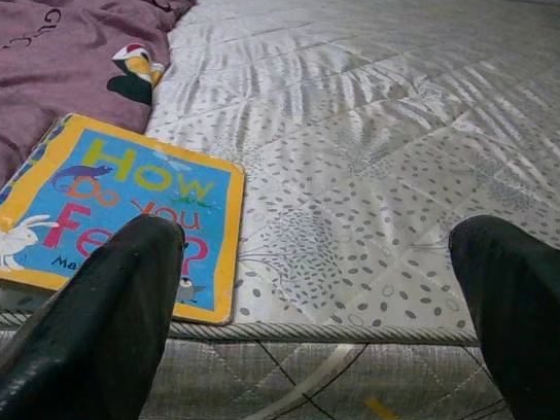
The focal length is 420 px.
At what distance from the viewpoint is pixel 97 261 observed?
0.235 ft

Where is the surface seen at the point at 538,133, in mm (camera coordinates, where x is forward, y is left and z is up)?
(567, -356, 105)

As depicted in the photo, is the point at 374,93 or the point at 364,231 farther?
the point at 374,93

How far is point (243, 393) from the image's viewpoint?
273mm

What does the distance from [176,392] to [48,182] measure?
0.17 metres

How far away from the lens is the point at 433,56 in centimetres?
76.8

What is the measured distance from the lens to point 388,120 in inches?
20.96

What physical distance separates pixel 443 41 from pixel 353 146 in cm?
53.4

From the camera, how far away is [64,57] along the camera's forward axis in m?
0.49

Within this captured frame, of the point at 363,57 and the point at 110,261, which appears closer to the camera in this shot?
the point at 110,261

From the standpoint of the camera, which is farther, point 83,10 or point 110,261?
point 83,10

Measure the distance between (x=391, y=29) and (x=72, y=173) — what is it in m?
0.76

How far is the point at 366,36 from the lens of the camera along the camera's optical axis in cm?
79.8

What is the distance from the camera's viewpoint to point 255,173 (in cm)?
40.9

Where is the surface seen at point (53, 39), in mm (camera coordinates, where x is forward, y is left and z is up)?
(522, 281, 211)

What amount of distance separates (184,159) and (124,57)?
21.1 cm

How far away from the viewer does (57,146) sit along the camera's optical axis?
337 millimetres
